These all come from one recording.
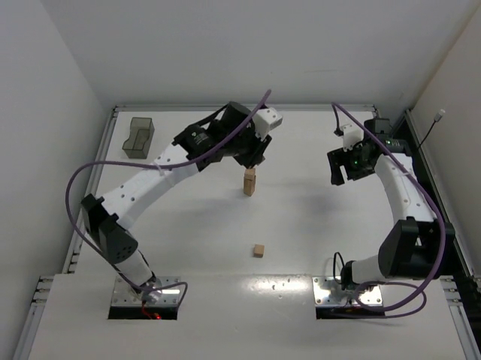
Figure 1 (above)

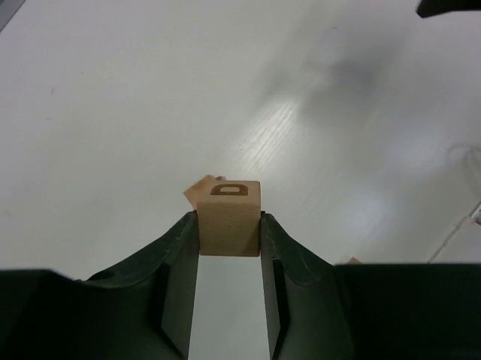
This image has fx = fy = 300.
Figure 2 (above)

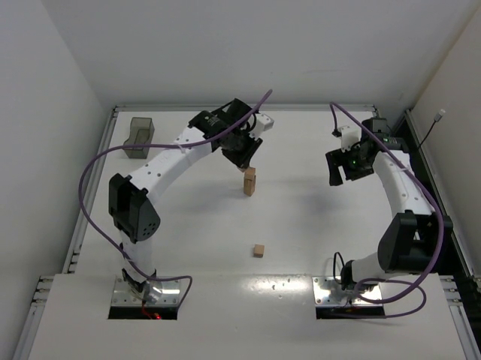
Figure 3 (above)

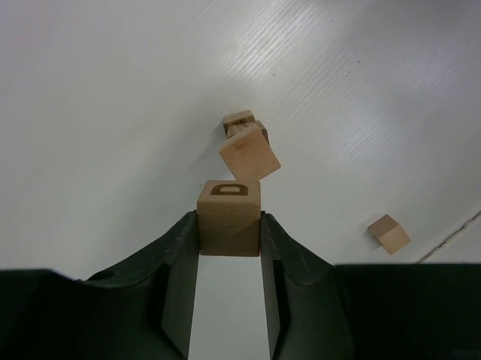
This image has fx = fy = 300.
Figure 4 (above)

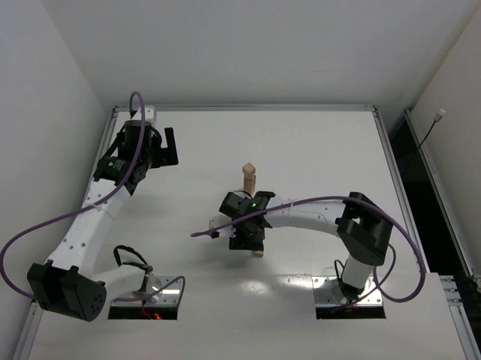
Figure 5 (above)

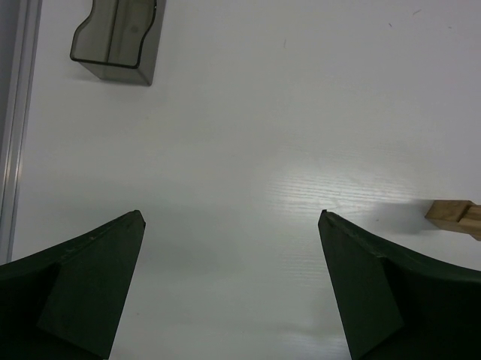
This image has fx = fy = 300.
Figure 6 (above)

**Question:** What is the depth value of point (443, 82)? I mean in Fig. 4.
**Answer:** About 32.0 cm

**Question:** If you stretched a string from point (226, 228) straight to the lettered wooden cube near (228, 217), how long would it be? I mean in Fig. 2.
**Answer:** About 0.6 cm

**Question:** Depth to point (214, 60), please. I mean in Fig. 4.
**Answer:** About 30.6 cm

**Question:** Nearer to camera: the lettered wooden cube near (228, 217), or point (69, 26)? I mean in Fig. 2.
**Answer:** The lettered wooden cube near (228, 217)

